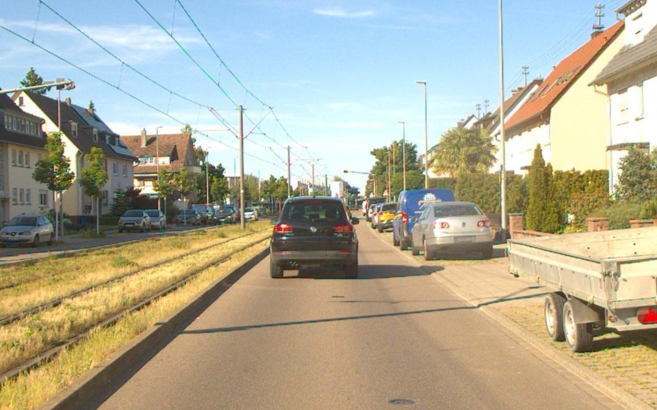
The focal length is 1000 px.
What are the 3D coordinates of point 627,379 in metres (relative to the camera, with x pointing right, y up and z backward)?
(2.60, -1.45, -8.71)

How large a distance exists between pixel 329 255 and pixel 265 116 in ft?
132

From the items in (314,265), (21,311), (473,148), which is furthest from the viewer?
(473,148)

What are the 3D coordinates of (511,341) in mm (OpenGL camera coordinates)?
(2062, -1472, -11273)

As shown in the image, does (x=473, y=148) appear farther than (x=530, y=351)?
Yes

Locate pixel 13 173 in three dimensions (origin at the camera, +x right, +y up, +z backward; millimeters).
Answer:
(-22448, 2175, -71022)

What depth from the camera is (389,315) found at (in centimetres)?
1385

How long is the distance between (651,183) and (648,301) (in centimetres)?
1874

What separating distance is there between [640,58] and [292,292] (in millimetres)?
23142

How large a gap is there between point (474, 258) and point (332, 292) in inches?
382

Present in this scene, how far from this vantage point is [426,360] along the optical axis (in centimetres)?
992

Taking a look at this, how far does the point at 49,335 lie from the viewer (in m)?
11.7

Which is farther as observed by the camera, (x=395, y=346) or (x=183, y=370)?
(x=395, y=346)

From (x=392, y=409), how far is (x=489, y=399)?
35.4 inches

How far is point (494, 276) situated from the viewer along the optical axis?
19751 millimetres

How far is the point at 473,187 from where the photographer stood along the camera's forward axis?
48.5 meters

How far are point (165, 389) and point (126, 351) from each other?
1.39 m

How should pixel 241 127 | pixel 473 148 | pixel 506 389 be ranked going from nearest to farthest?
1. pixel 506 389
2. pixel 473 148
3. pixel 241 127

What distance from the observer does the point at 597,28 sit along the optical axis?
62.1 m

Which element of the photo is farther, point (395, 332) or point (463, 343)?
point (395, 332)

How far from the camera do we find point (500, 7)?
3392cm

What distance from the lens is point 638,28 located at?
1609 inches

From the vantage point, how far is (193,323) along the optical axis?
12953 mm
